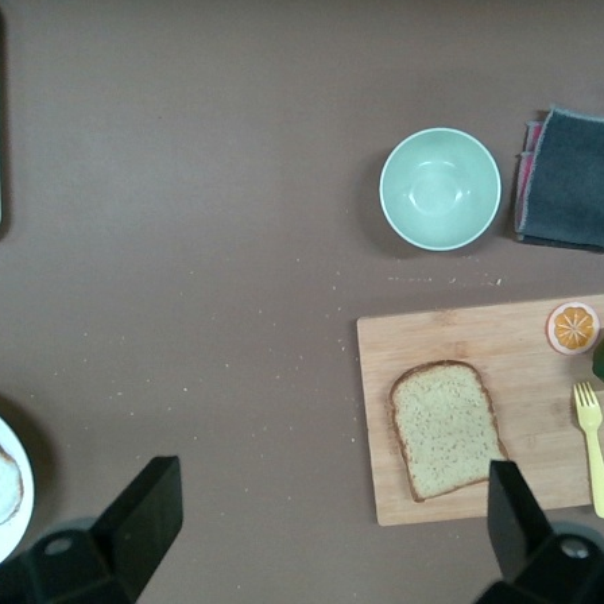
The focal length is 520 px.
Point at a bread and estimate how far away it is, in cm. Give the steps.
Pixel: (444, 418)
Edge pixels: (426, 364), (463, 486)
Apparent size = √((463 − 426)² + (486 − 364)²) = 127 px
True size ≈ 14.1 cm
Depth = focal length × true size / apparent size = 520 × 14.1 / 127 = 57.7 cm
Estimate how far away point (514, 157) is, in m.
0.565
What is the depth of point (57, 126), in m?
0.560
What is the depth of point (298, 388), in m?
0.586
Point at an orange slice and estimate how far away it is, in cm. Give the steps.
Pixel: (573, 324)
Edge pixels: (546, 328), (599, 328)
Apparent size = 599 − 546 = 53 px
True size ≈ 5.7 cm
Depth = focal length × true size / apparent size = 520 × 5.7 / 53 = 55.9 cm
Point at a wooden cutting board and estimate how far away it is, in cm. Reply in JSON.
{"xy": [527, 378], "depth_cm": 57.3}
